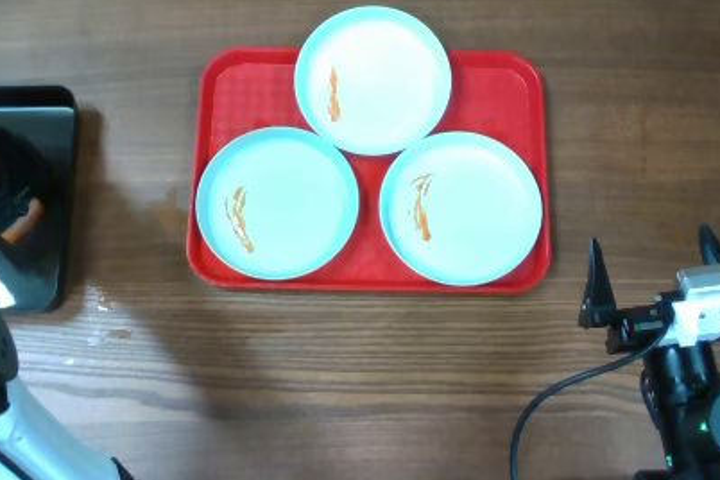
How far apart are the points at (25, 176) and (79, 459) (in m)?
0.33
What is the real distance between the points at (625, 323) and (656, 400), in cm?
7.1
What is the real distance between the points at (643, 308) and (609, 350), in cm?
6.1
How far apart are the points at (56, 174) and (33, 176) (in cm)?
2.9
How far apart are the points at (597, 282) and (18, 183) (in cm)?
58.1
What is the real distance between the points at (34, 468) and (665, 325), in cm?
50.4
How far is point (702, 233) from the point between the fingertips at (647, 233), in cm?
4.8
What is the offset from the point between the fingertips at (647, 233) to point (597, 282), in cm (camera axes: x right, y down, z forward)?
-5.7, 4.2, -3.8
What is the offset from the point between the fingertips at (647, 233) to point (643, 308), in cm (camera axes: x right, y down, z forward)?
-2.3, 6.3, -5.8
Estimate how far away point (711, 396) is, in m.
0.60
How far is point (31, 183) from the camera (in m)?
0.84
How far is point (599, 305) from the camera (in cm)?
69.1
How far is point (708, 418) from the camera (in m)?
0.59
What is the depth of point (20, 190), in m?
0.84
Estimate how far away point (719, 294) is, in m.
0.72
